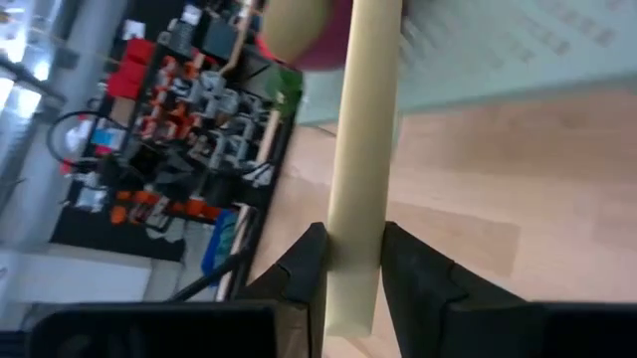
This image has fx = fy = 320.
[request] Which is the more faraway one, the spot at 82,92 or the slim yellowish knife at pixel 360,158? Tell me briefly.
[reply] Probably the spot at 82,92.
[request] Guess how far the spot at 212,19 is from the lens. [feet] Tell me briefly.
[reply] The camera is 7.5 feet from the spot at 212,19.
[request] Checking: how far is the spot at 448,249 from my camera right now, in feet? Tell me briefly.
[reply] That's 1.1 feet.
[request] Tell me the distance from the viewpoint to the spot at 67,195. [feet] Tell me briefly.
[reply] I'd say 13.2 feet.
